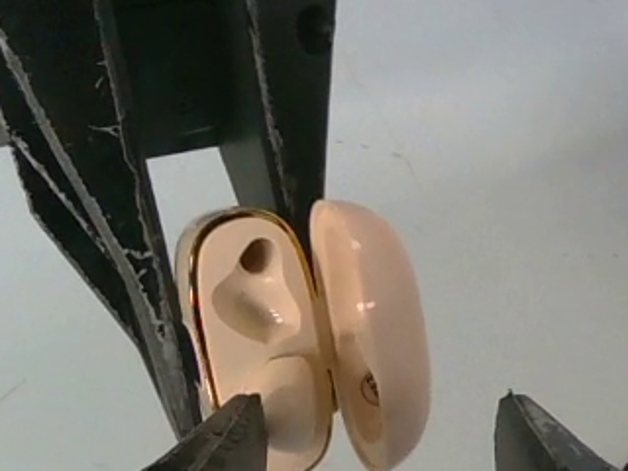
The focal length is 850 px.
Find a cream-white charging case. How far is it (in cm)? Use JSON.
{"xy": [311, 340], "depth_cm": 15.9}
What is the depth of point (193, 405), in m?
0.170
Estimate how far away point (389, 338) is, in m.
0.150
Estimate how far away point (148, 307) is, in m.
0.163
